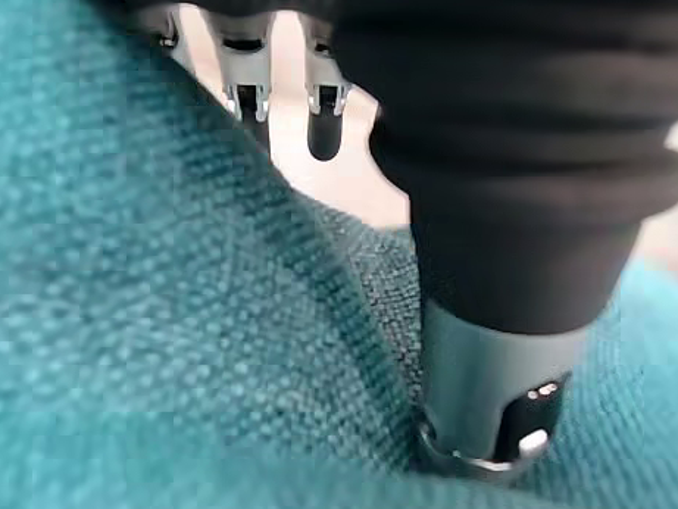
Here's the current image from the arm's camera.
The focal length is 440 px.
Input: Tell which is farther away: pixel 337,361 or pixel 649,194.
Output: Pixel 337,361
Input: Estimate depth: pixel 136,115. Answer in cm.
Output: 7.5cm
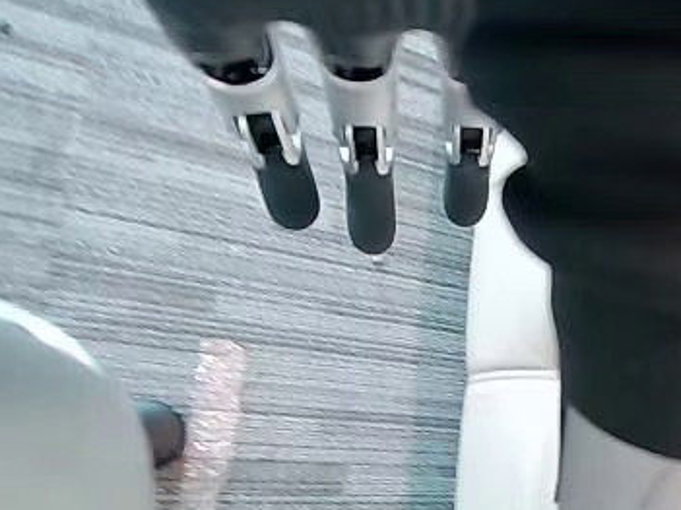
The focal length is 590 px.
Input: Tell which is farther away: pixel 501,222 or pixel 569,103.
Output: Pixel 501,222
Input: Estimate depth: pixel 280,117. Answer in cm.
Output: 15.0cm
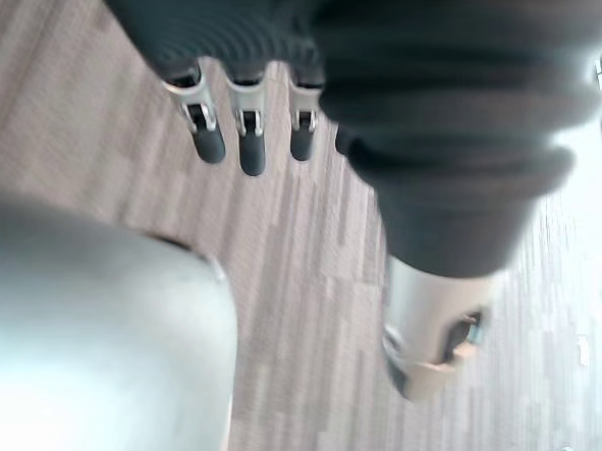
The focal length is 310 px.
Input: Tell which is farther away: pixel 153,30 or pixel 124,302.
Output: Pixel 124,302
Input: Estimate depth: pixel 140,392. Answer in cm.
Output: 11.3cm
